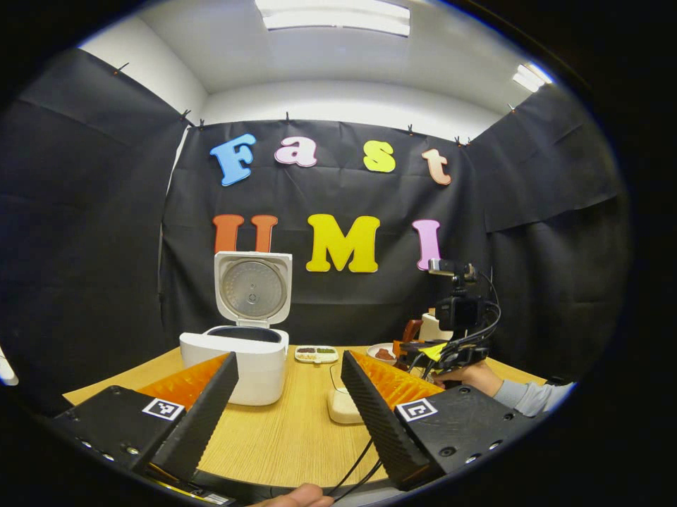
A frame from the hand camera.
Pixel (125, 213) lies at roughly 62.1cm from the camera.
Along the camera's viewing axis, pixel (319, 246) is 101.8cm out.
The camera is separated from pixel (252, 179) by 100.3cm.
